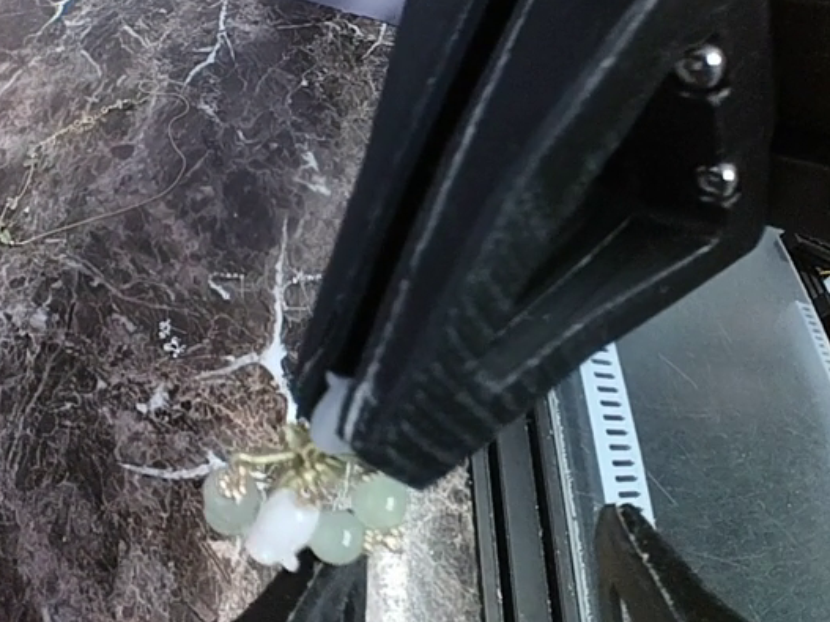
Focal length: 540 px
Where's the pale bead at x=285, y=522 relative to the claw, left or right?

left

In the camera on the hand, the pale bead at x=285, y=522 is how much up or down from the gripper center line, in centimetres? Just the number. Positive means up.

3.3

